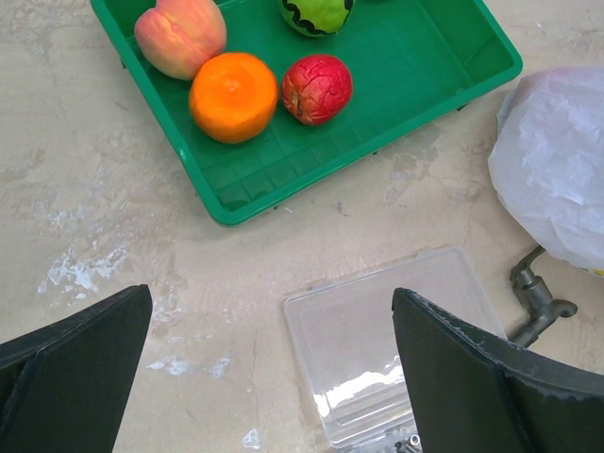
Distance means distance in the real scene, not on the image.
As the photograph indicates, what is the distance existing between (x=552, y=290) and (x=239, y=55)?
415 mm

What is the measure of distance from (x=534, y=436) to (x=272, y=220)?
1.133 feet

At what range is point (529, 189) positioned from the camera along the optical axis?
0.376m

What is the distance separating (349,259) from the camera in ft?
1.346

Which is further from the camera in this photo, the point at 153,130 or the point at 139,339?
the point at 153,130

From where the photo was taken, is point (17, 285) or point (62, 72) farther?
point (62, 72)

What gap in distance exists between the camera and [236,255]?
385 mm

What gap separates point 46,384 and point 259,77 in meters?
0.330

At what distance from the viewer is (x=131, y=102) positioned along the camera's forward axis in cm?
39.5

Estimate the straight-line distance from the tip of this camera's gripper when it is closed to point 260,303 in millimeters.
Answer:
239

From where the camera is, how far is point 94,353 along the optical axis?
102 mm

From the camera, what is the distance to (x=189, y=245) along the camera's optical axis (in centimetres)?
37.8

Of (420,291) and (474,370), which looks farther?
(420,291)

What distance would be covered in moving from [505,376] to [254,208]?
281 mm

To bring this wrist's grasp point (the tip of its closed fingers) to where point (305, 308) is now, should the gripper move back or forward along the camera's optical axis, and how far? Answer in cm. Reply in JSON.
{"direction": "forward", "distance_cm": 24.1}

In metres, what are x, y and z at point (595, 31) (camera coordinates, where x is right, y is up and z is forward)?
(0.401, 0.267, 0.562)

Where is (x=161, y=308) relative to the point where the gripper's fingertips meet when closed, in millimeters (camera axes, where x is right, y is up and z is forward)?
(-114, -48, 212)

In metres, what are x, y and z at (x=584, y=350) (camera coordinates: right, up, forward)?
(0.310, -0.136, 0.447)

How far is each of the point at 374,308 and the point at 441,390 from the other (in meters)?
0.308

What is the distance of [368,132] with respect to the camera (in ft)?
1.456

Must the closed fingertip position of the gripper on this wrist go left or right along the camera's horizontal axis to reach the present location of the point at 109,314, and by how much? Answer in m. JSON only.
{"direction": "left", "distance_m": 0.042}

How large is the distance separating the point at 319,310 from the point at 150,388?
166mm

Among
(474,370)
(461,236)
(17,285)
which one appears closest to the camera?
(474,370)

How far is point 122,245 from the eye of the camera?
0.364m

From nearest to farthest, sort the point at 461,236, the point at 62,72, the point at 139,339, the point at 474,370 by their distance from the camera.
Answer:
1. the point at 474,370
2. the point at 139,339
3. the point at 62,72
4. the point at 461,236

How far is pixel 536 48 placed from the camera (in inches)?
20.93

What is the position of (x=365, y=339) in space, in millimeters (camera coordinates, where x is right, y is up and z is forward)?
(62, -110, 395)
